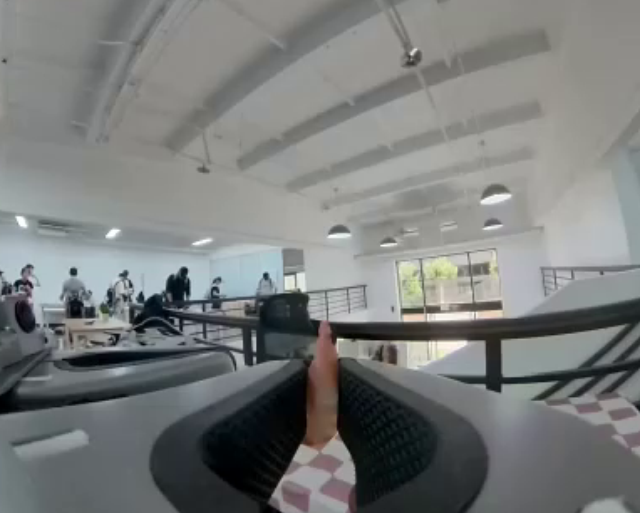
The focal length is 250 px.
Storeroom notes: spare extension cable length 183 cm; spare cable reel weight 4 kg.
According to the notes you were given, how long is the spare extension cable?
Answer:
The spare extension cable is 183 cm long.
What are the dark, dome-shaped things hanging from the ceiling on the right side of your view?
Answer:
They are pendant lamps.
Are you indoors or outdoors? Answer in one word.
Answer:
Indoors
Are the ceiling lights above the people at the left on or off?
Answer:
On
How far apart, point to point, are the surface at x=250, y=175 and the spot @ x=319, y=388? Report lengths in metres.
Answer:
5.15 m
